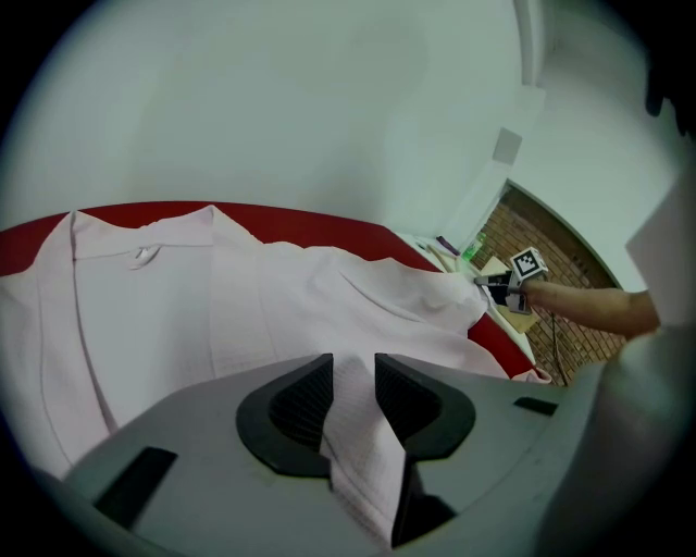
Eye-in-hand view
1. How far does pixel <289, 334> lie from the point of view of this shot? (in centimeters) Format: JSON
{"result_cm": 10.5}
2. Which is closest to the camera between pixel <244, 189> and pixel <429, 226>? Format: JSON
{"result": "pixel <244, 189>"}
3. Am I right that pixel <385, 273> is closer to the camera than pixel <312, 380>, or not? Format: JSON
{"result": false}
